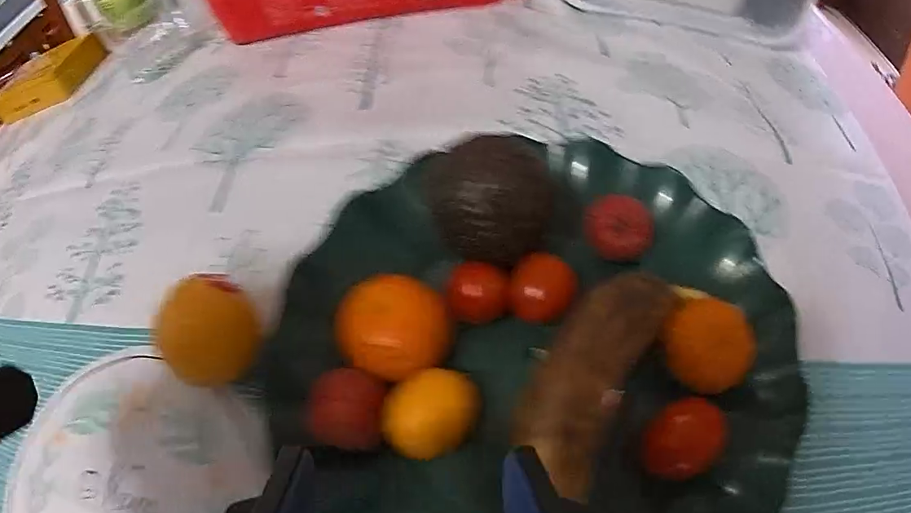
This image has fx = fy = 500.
[request] With the gripper opened to 3 cm, will the avocado at (489, 192) fit between the fingers?
[reply] no
[request] I need the width of the large orange at (389, 324). Answer in a sentence.
[reply] The width of the large orange at (389, 324) is 4.7 cm.
[request] Could you tell me how far apart the avocado at (489, 192) and the large orange at (389, 324) really are? Answer in a sentence.
[reply] The actual distance between the avocado at (489, 192) and the large orange at (389, 324) is close to 6.9 cm.
[request] Tell me the distance from the camera to the large orange at (389, 324). Answer in a sentence.
[reply] From the look of it, the large orange at (389, 324) is 19.6 cm from the camera.
